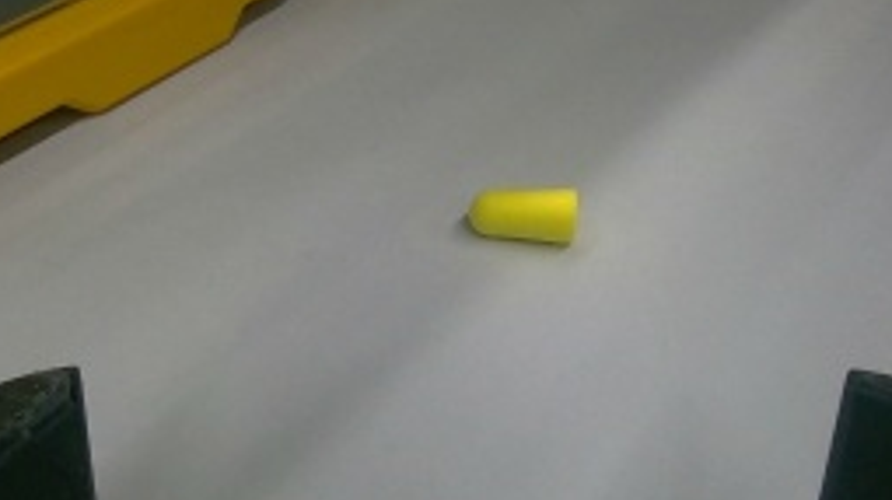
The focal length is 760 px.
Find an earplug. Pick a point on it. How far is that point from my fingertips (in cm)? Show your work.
Where the fingertips would meet: pixel (452, 396), depth ~ 11.4 cm
Earplug: pixel (526, 218), depth ~ 17.6 cm
Ahead = object depth - fingertip depth = 17.6 - 11.4 = 6.2 cm
Right of the fingertips ~ 2.2 cm
Down from the fingertips ~ -3.7 cm
Distance = sqrt(ahead**2 + right**2 + down**2) = sqrt(6.2**2 + 2.2**2 + (-3.7)**2) = 7.5 cm
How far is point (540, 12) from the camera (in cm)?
24.8
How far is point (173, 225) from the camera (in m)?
0.19
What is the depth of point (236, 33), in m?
0.24
